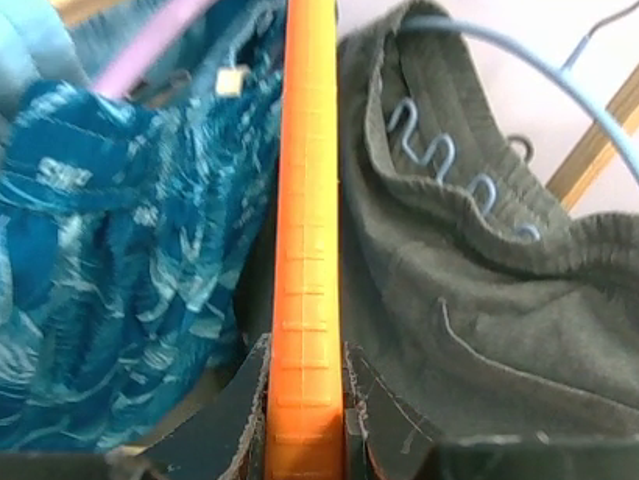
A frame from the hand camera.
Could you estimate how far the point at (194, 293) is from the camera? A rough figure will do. 15 in
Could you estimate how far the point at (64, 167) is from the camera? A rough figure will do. 8 in
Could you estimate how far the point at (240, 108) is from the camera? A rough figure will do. 14 in
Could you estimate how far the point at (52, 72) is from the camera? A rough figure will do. 8 in
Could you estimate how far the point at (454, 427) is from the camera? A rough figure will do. 16 in
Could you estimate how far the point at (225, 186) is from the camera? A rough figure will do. 14 in
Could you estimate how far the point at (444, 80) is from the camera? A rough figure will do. 18 in
